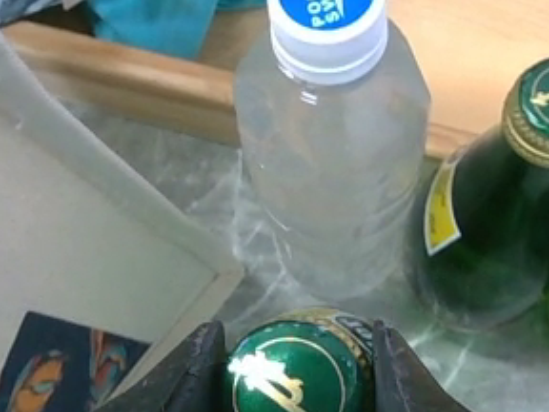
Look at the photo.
Quick one: depth of the surface at [504, 372] (inches)?
Answer:
13.8 inches
what is distance of the surface at [546, 92] to the camera
I need it in inches.
Answer:
7.6 inches
Judging from the image, how far is the surface at [504, 372] from the surface at [546, 92] (inches)?
Answer:
7.7 inches
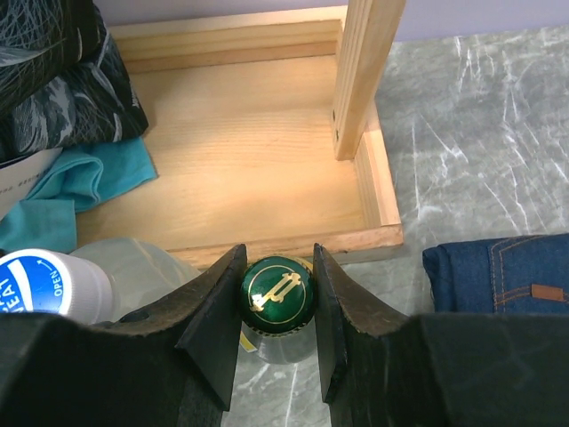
Quick one: depth of the surface at [494, 237] (inches)?
Answer:
12.2 inches
what is distance of the surface at [156, 196] to the camera
I need it in inches.
Answer:
12.6 inches
Judging from the image, how far is the surface at [156, 196] from the surface at [159, 179] (inches)?
Answer:
0.7 inches
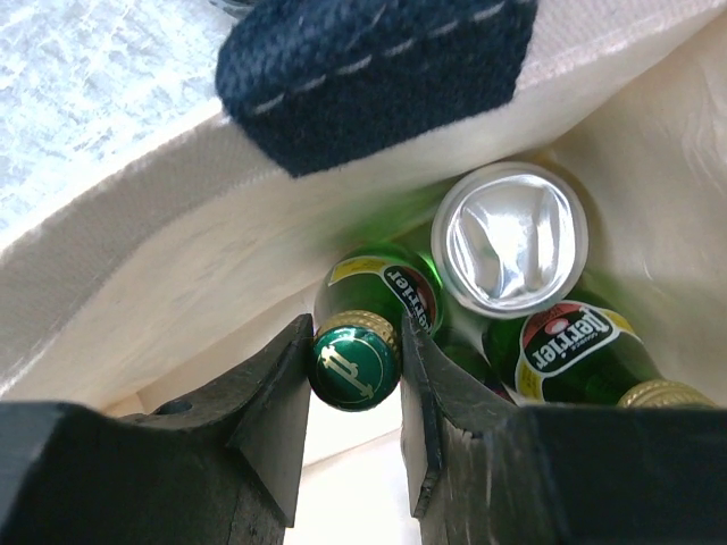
Quick one: depth of the surface at [502, 243] (inches)?
Answer:
6.1 inches
what is distance of the surface at [571, 266] to the camera
I need it in inches.
Answer:
6.0 inches
Judging from the image, how far is the surface at [502, 243] from the surface at [674, 99] (inches)?
Answer:
2.6 inches
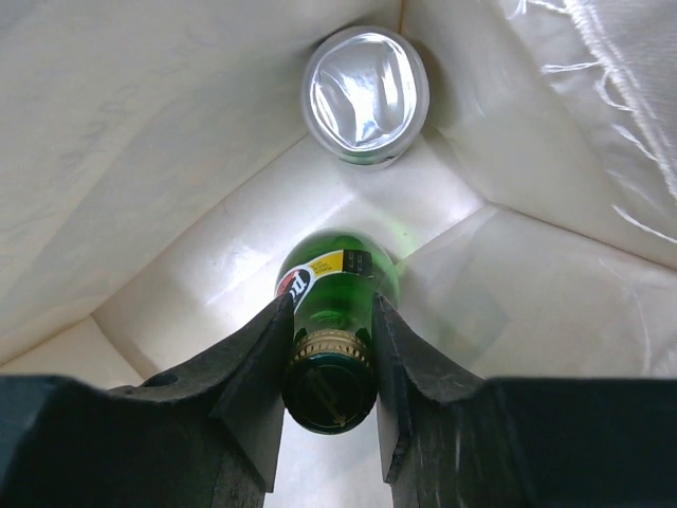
Quick one: depth of the surface at [196, 87] (inches)?
Answer:
6.2 inches
what is distance of the surface at [206, 212] to the camera
I need it in inches.
Answer:
12.8 inches
Judging from the image, how far is the surface at [196, 87] from the surface at [206, 212] (inches)?
Answer:
7.0 inches
